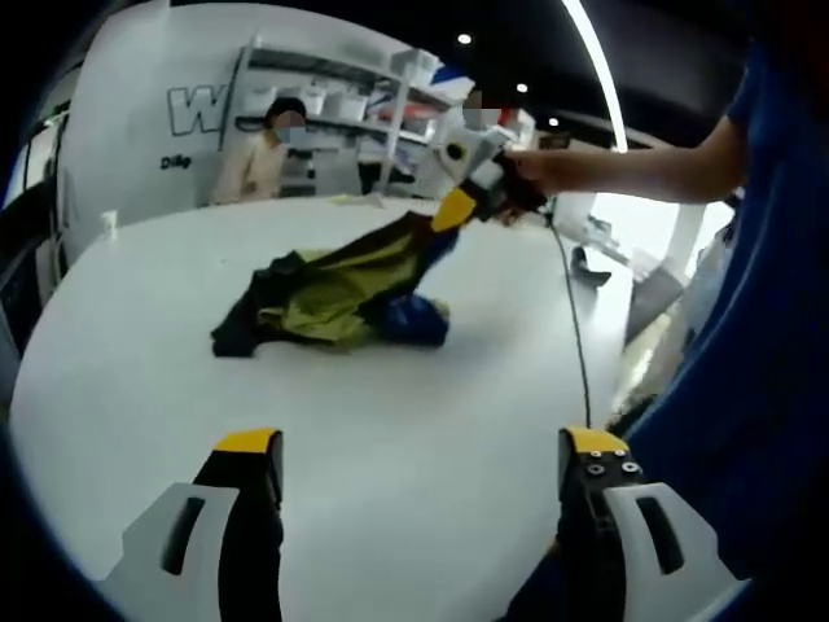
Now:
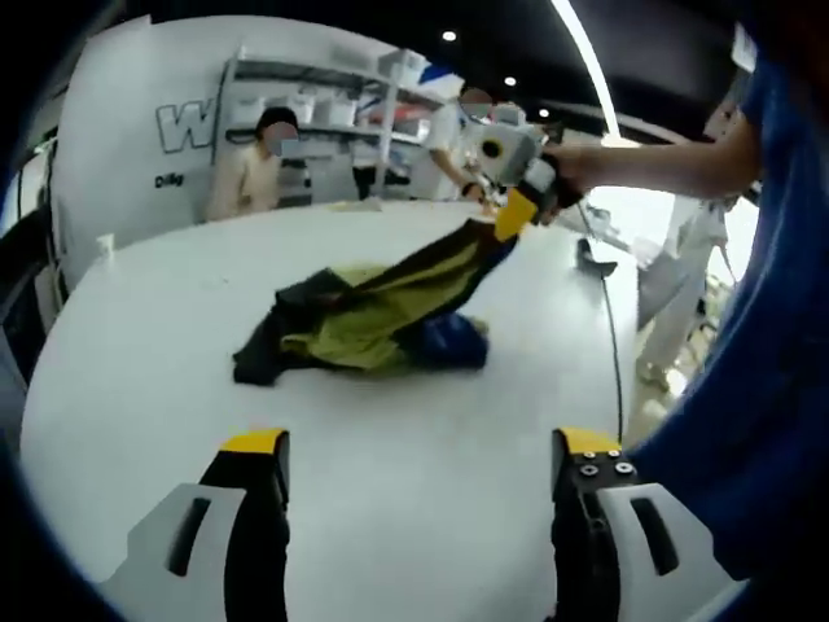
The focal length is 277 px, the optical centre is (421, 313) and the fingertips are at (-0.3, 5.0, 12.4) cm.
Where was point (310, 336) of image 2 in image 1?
[281, 310]
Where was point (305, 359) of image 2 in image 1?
[278, 332]
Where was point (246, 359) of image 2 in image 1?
[225, 334]
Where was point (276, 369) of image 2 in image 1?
[253, 342]
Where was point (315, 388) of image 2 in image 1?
[289, 360]
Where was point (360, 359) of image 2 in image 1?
[327, 332]
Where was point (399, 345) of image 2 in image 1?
[365, 320]
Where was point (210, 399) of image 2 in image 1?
[192, 373]
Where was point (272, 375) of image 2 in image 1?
[250, 346]
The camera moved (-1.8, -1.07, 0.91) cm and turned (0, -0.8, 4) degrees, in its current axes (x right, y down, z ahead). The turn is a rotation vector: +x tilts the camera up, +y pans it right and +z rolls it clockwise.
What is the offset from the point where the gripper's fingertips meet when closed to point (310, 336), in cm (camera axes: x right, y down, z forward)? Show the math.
Same point in image 1: (281, 310)
Lens distortion: too large to triangulate
Estimated depth ≈ 26.8 cm
Right of the camera ≈ -11.4 cm
Down from the camera ≈ 2.3 cm
From the fingertips = (right, down, depth) − fingertips = (-11.4, 2.3, 26.8) − (-0.3, 5.0, 12.4) = (-11.1, -2.7, 14.4) cm
Is that point where the fingertips would close? no
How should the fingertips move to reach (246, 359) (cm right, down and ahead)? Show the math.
Same point in image 1: (225, 334)
Lens distortion: too large to triangulate
Estimated depth ≈ 24.7 cm
Right of the camera ≈ -18.4 cm
Down from the camera ≈ 4.8 cm
From the fingertips = (right, down, depth) − fingertips = (-18.4, 4.8, 24.7) − (-0.3, 5.0, 12.4) = (-18.1, -0.2, 12.3) cm
Is that point where the fingertips would close? no
